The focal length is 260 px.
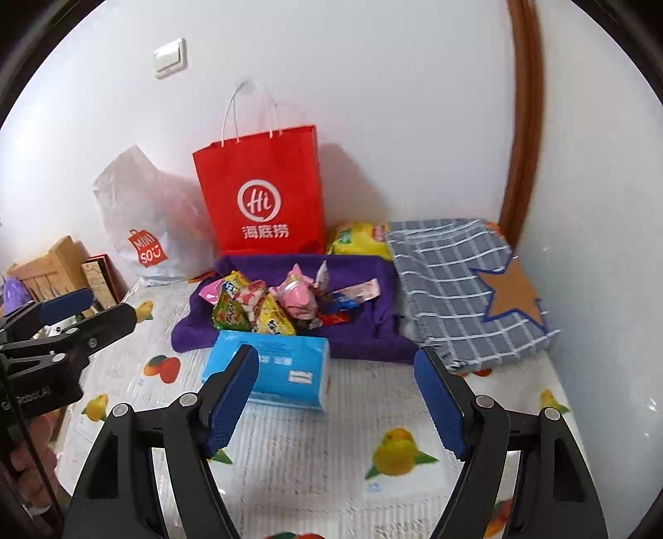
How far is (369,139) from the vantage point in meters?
0.471

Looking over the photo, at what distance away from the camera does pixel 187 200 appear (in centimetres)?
47.5

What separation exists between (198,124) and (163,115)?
0.109m

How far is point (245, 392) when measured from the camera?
9.2 centimetres

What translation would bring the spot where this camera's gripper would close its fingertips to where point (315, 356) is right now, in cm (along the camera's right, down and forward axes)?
(-2.6, 5.2, 16.6)

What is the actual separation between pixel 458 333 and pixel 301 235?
32.3 cm

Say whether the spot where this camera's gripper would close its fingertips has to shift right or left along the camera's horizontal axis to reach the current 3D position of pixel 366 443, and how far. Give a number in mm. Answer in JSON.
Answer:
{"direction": "right", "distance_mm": 35}

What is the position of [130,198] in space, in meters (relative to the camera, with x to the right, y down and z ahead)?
(-0.384, -0.156, 0.342)

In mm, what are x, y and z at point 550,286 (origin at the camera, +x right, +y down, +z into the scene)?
(483, 10, 428)

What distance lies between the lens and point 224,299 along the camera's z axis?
1.192 ft

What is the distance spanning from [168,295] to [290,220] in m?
0.319

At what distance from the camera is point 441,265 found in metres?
0.460

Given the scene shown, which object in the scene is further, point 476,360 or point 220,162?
point 220,162

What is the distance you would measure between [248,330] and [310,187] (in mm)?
257

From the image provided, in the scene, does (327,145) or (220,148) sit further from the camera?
(327,145)

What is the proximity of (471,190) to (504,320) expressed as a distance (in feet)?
1.117

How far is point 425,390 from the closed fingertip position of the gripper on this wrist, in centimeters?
5.0

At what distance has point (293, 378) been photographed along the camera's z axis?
273 millimetres

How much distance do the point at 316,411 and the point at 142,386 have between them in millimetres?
295

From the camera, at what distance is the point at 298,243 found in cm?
48.7

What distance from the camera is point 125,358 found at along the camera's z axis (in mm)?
345

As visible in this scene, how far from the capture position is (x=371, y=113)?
0.436m

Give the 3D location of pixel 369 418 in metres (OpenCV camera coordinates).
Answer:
(0.042, 0.169, 0.284)

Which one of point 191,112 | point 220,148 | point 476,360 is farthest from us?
point 191,112

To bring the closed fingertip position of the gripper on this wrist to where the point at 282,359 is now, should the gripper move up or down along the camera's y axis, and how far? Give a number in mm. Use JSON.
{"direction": "down", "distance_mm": 55}

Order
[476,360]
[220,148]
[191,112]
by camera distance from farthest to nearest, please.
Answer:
[191,112] → [220,148] → [476,360]

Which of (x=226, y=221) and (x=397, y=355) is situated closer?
(x=397, y=355)
